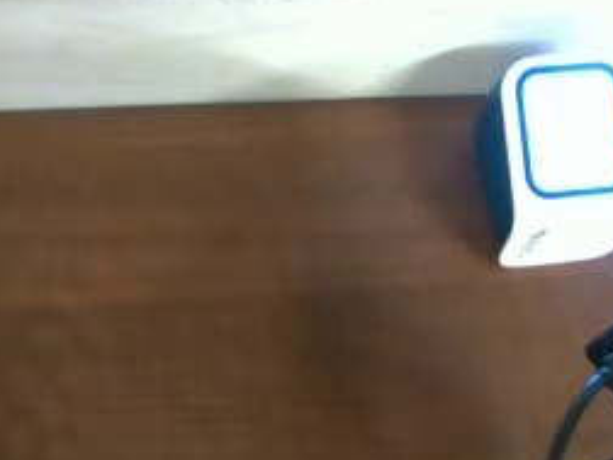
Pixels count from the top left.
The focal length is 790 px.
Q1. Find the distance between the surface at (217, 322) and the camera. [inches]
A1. roughly 21 in

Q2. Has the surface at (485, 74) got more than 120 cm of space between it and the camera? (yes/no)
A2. no

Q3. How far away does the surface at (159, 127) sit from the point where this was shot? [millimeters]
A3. roughly 588 mm

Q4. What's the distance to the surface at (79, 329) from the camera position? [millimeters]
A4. roughly 517 mm

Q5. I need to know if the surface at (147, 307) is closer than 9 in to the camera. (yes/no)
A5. no

